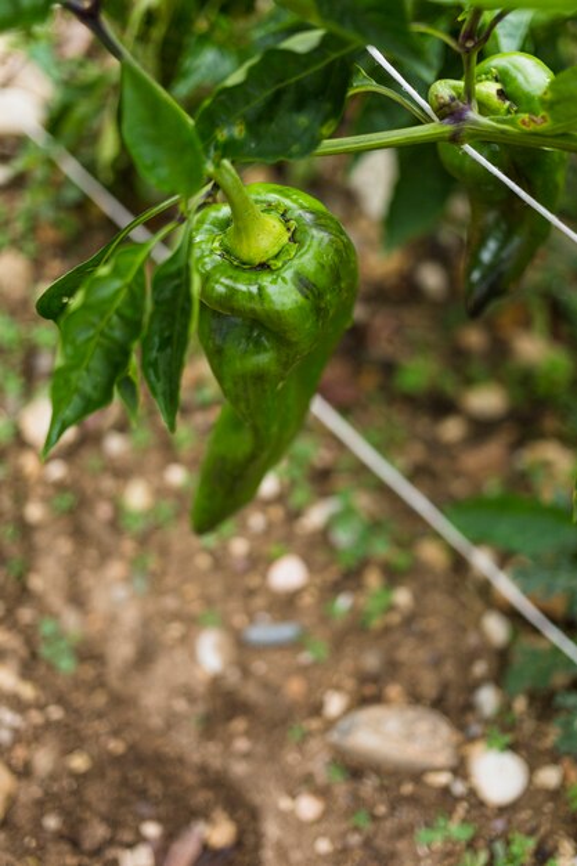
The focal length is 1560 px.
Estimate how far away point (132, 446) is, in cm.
91.3
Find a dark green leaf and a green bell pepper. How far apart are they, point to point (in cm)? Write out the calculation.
Dark green leaf: pixel (97, 341), depth ~ 49.5 cm
Green bell pepper: pixel (264, 327), depth ~ 56.7 cm
Difference in the image plane ~ 5.3 cm
Depth difference = 56.7 - 49.5 = 7.2 cm
Distance = sqrt(difference in the image plane**2 + depth difference**2) = sqrt(5.3**2 + 7.2**2) = 8.9 cm
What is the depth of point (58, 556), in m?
0.858
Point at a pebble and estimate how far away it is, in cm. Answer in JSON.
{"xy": [397, 738], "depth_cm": 77.3}
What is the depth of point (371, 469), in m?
0.913
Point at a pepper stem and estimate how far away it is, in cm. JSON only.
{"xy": [248, 222], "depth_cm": 54.4}
